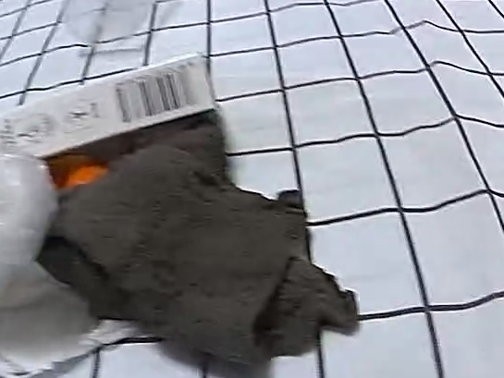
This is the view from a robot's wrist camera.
[request] Would the grey cloth at [159, 243] be narrow enough to fit between fingers spread 5 centimeters apart?
[reply] nope
[request] With the barcoded carton at [129, 102] as the reference, is the grey cloth at [159, 243] down or up on screen?
[reply] down
[request] hey, quick one: which side does the grey cloth at [159, 243] need to scoot toward to be centred horizontally in the picture?
[reply] right
[request] left or right: which way must the barcoded carton at [129, 102] shift to be centred horizontally in the frame?
[reply] right
